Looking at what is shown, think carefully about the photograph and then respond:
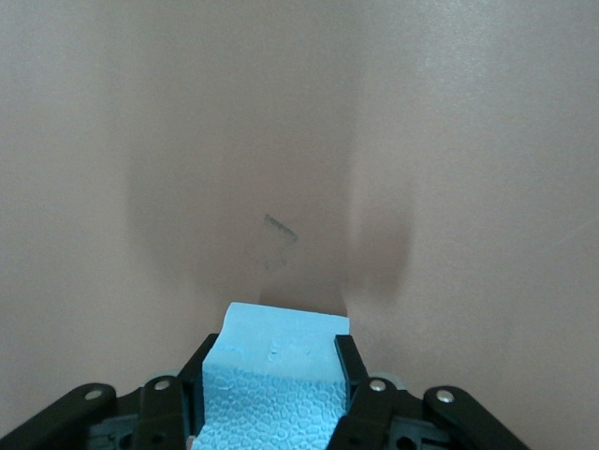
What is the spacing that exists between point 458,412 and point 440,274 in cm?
8.5

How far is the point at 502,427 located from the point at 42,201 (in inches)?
9.38

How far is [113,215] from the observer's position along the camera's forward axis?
0.199 m

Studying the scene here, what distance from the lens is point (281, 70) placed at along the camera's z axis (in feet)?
0.585

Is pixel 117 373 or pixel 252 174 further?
pixel 117 373

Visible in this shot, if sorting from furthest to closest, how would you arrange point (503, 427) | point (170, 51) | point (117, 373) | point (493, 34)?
point (117, 373) > point (170, 51) > point (493, 34) > point (503, 427)

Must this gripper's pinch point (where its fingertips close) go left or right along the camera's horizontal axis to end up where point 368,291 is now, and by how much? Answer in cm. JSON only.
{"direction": "right", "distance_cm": 4.3}

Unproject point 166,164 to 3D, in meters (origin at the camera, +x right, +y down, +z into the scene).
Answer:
(-0.072, -0.034, 0.191)

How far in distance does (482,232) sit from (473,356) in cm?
6.2

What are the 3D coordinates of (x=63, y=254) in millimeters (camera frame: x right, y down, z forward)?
(-137, 15, 205)

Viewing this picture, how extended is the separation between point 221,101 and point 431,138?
0.106 m

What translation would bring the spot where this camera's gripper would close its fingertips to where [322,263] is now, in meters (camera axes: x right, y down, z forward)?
(0.020, -0.045, 0.020)

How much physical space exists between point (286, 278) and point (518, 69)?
0.146 meters

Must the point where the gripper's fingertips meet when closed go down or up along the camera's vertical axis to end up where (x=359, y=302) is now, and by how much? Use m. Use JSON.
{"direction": "up", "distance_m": 0.025}

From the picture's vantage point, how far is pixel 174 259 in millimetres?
196

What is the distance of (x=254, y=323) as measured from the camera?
162 mm

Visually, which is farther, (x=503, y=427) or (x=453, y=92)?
(x=453, y=92)

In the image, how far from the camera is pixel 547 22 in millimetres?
160

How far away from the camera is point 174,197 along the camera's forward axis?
0.192 m

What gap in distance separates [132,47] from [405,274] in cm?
18.3

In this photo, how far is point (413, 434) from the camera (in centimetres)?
10.3

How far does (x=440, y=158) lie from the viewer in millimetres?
171

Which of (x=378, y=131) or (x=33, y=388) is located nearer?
(x=378, y=131)

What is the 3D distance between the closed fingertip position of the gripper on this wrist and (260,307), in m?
0.030

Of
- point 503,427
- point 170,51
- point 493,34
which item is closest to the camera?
point 503,427

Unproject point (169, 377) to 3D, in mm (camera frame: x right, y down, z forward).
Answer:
(-44, 49, 120)

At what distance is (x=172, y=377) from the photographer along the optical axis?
12.0 centimetres
